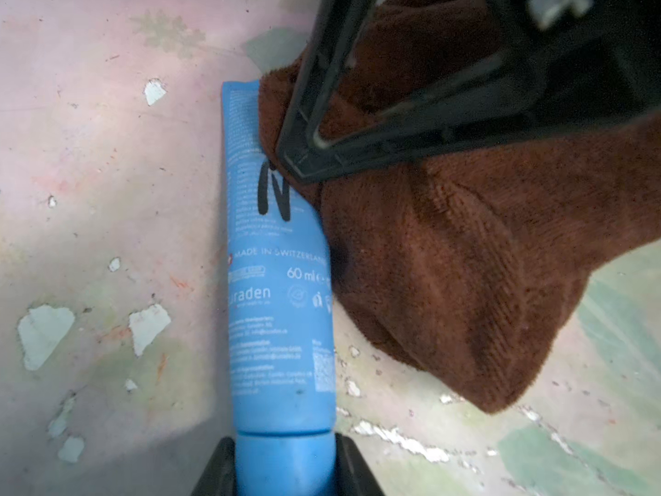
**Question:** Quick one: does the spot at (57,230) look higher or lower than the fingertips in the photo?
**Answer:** higher

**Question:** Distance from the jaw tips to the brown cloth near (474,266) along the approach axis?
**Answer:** roughly 8 mm

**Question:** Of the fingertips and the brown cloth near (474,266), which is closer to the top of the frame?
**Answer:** the brown cloth near (474,266)

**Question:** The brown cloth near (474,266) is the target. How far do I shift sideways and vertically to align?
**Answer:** 49 mm right / 51 mm up

